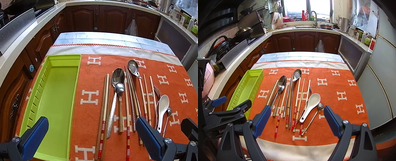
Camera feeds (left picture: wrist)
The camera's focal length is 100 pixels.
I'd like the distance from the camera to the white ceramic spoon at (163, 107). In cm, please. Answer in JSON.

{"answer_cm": 24.9}

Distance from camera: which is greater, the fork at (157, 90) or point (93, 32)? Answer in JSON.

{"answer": "point (93, 32)"}

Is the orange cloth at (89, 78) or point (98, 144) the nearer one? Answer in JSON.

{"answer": "point (98, 144)"}

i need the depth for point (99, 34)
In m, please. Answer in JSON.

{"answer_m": 0.498}

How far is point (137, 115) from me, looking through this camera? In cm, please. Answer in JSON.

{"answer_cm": 23.3}

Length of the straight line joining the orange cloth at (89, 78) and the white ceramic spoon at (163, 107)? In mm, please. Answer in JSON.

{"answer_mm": 231}

